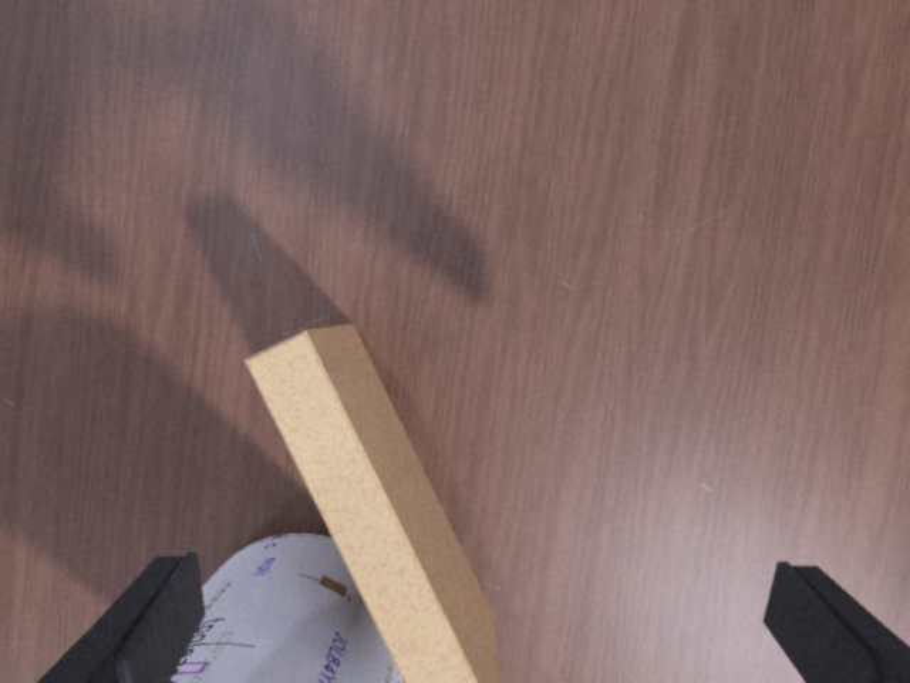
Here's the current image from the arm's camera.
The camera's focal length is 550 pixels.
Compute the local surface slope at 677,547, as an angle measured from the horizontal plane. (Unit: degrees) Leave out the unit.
0
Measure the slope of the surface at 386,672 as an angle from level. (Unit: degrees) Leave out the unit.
90
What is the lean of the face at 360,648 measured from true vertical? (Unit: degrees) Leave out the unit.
0
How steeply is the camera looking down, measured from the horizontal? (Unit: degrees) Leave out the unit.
87
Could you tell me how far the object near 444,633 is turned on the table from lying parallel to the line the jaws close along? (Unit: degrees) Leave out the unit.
63
